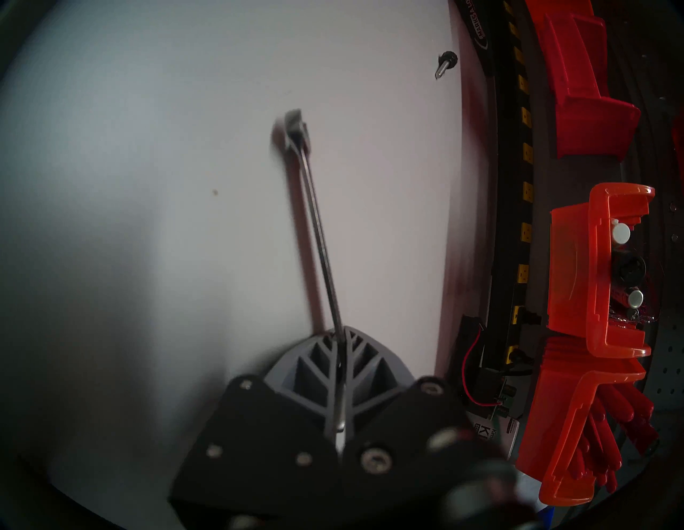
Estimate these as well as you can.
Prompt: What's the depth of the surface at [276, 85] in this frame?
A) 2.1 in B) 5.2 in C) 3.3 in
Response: C

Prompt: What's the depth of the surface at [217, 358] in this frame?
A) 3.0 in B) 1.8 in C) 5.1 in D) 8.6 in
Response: A

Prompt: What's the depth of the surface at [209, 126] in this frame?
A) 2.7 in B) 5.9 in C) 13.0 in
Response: A

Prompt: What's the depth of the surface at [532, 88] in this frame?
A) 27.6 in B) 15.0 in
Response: B

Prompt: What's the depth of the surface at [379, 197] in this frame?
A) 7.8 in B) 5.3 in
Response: B

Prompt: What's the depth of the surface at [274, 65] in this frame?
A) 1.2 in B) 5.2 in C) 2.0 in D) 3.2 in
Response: D

